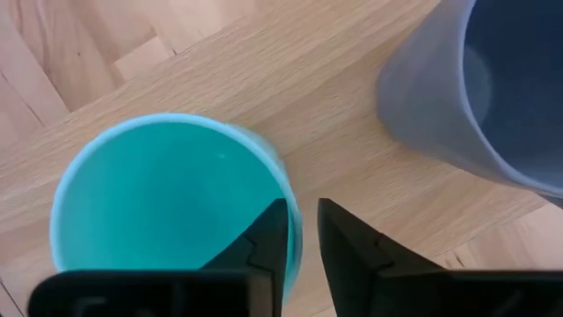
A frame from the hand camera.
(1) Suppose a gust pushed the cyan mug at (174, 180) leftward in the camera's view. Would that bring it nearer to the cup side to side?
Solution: no
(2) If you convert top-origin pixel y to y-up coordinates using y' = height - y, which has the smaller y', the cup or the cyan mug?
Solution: the cyan mug
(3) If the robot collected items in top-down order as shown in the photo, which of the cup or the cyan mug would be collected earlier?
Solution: the cup
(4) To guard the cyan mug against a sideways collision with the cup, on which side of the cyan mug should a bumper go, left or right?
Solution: right
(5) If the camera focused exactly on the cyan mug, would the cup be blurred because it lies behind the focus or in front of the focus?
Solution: in front of the focus
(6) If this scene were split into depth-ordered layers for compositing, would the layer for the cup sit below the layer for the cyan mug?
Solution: no
